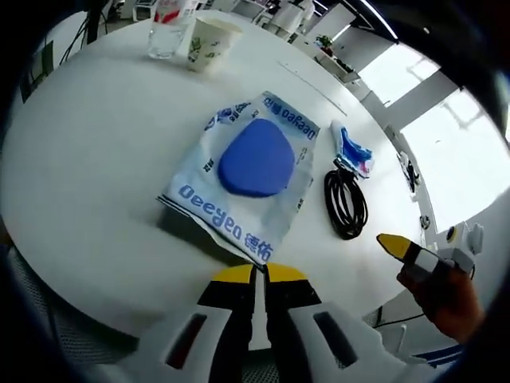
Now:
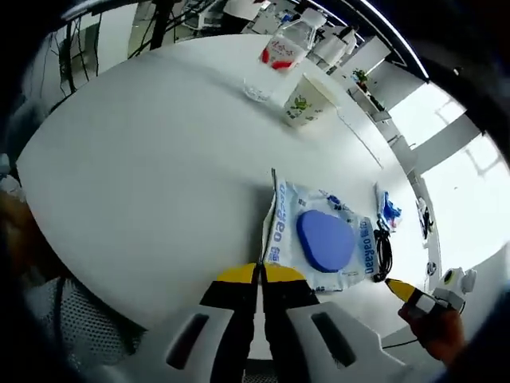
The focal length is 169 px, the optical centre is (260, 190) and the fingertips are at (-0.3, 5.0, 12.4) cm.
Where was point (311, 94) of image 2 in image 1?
[204, 31]
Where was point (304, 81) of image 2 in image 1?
[198, 24]
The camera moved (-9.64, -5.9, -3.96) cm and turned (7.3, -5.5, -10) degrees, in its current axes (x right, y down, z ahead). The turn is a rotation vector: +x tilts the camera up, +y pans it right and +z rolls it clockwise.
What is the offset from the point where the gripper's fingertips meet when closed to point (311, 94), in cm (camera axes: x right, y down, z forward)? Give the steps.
Same point in image 1: (204, 31)
Lens distortion: too large to triangulate
Depth by eye ~ 20.2 cm
Right of the camera ~ 7.2 cm
Down from the camera ~ -13.4 cm
From the fingertips = (right, down, depth) - fingertips = (7.2, -13.4, 20.2) - (-0.3, 5.0, 12.4) = (7.5, -18.4, 7.8) cm
Between the fingers? no
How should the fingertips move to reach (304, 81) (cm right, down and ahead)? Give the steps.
Same point in image 1: (198, 24)
Lens distortion: too large to triangulate
Depth by eye ~ 20.0 cm
Right of the camera ~ 6.3 cm
Down from the camera ~ -15.5 cm
From the fingertips = (right, down, depth) - fingertips = (6.3, -15.5, 20.0) - (-0.3, 5.0, 12.4) = (6.6, -20.5, 7.6) cm
Between the fingers? no
